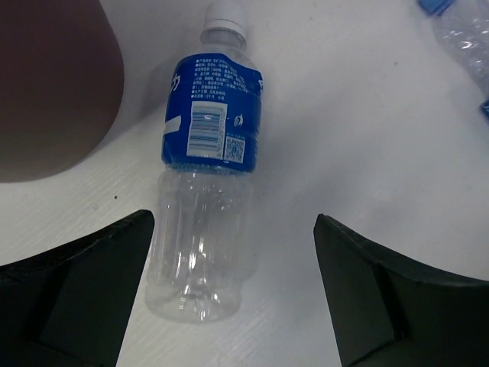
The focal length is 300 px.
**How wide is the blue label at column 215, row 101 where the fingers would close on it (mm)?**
I'd put it at 60 millimeters.

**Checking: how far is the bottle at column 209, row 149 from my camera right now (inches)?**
Approximately 6.9 inches.

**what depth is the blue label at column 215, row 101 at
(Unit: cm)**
Approximately 17.7 centimeters.

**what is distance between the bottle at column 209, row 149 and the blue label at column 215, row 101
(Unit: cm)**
About 2.9 centimeters.

